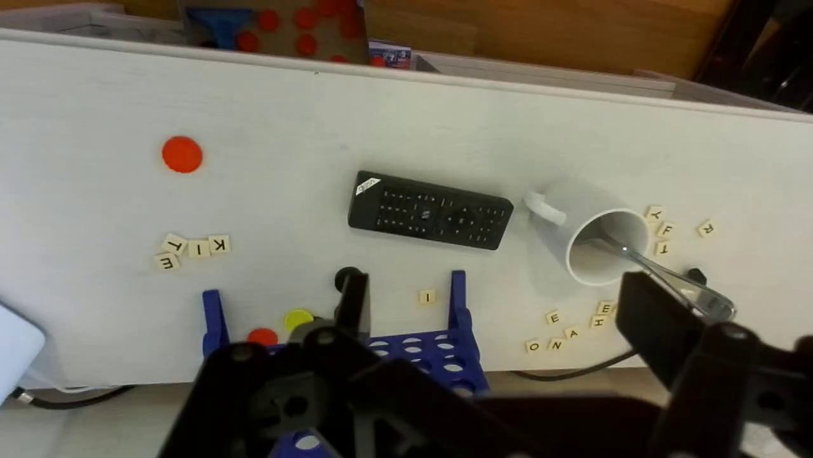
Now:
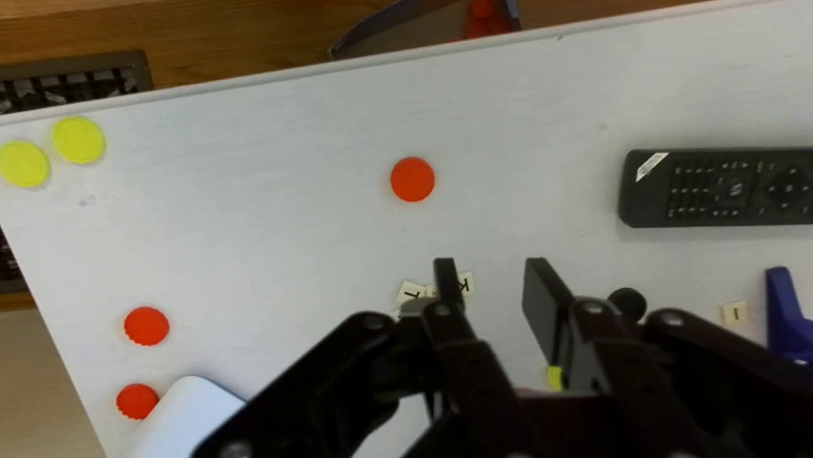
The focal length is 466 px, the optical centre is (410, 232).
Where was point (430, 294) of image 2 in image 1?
[191, 246]
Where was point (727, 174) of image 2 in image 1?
[420, 203]
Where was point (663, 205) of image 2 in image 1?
[374, 216]
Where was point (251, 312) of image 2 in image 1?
[19, 236]
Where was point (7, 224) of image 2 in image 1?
out of view
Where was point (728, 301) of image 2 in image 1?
[423, 288]
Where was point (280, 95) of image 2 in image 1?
[61, 58]
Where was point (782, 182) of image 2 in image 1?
[457, 216]
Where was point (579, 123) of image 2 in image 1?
[325, 142]
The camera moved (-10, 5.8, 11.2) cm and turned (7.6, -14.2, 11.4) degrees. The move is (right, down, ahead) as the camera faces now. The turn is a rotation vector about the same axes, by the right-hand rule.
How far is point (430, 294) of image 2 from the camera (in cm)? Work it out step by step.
Same point in image 1: (191, 246)
Lens distortion: small
Corrected for the turn = (191, 246) rotated by (-7.6, 14.2, -11.4) degrees = (329, 335)
Parallax in x = 329 − 430 = -101 px
Pixels from centre = 329 − 410 = -81 px
Depth = (focal length × move right − pixels from centre × move ahead) ÷ parallax = (466 × (-10) − (-81) × 11.2) ÷ (-101) = (-4660 − (-907.2)) ÷ (-101) = -3752.8 ÷ (-101) = 37.2 cm
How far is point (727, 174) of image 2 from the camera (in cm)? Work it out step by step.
Same point in image 1: (420, 203)
Lens distortion: small
Corrected for the turn = (420, 203) rotated by (-7.6, 14.2, -11.4) degrees = (538, 252)
Parallax in x = 538 − 727 = -189 px
Pixels from centre = 538 − 410 = 128 px
Depth = (focal length × move right − pixels from centre × move ahead) ÷ parallax = (466 × (-10) − 128 × 11.2) ÷ (-189) = (-4660 − 1433.6) ÷ (-189) = -6093.6 ÷ (-189) = 32.2 cm
